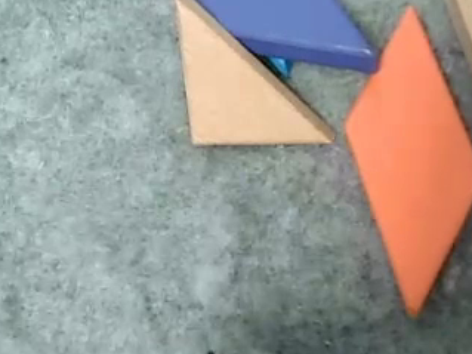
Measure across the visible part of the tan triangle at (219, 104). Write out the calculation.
Physical size ~ 2.2 cm
Edge pixels: (191, 135), (259, 61)
Apparent size = sqrt((259 - 191)**2 + (135 - 61)**2) = 100 px
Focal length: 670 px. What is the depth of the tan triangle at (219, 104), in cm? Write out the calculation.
Depth = focal length * physical size / apparent size = 670 * 2.2 / 100 = 14.7 cm
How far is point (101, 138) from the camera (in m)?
0.160
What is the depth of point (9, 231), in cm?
15.6
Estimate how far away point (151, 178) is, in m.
0.156
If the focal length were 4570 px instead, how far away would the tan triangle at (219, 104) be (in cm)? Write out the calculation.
Depth = focal length * physical size / apparent size = 4570 * 2.2 / 100 = 100.5 cm
